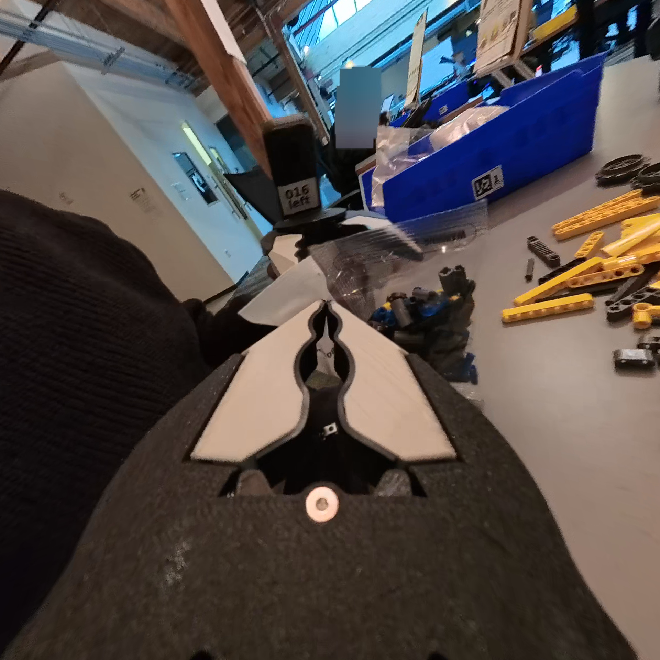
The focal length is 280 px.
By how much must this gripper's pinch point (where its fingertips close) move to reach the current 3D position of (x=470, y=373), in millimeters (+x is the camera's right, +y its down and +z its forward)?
(91, 42, 26)

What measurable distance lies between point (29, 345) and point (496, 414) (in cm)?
29.7

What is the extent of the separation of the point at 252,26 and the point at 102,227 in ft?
21.566

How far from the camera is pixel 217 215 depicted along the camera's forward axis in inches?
176.15

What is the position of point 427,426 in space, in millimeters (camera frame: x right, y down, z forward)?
(25, 25, 72)

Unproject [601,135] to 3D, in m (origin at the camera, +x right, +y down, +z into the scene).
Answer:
(0.386, -0.276, 0.393)

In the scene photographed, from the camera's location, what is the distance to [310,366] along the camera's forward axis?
107 mm

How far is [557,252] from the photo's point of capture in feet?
0.833

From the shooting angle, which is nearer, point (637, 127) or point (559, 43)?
point (637, 127)

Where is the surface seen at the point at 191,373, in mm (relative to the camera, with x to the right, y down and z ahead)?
(-132, 42, 264)

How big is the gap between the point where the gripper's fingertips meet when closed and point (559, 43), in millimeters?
8052

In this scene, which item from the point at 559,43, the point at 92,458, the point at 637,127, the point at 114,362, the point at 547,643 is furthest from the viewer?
the point at 559,43

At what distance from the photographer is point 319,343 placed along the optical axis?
0.147 metres

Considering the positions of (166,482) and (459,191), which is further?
(459,191)

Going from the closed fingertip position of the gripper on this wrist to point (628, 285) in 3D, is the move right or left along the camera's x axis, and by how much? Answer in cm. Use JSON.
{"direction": "right", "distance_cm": 20.3}

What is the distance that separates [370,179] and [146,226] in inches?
162.36

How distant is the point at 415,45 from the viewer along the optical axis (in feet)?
6.047

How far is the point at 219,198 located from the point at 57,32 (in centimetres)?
226.4

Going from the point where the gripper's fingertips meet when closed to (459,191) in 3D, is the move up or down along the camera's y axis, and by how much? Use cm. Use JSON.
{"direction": "up", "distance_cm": 18.0}

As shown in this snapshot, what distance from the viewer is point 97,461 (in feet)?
0.570

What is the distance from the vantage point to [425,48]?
4.869 meters

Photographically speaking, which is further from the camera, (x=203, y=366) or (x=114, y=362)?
(x=203, y=366)

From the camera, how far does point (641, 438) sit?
12.9 cm

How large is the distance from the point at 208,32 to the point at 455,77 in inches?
196.10

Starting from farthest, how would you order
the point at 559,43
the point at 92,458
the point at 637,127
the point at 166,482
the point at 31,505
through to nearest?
the point at 559,43 → the point at 637,127 → the point at 92,458 → the point at 31,505 → the point at 166,482

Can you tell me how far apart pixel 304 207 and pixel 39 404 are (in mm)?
260

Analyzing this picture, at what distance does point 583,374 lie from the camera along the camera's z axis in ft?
0.535
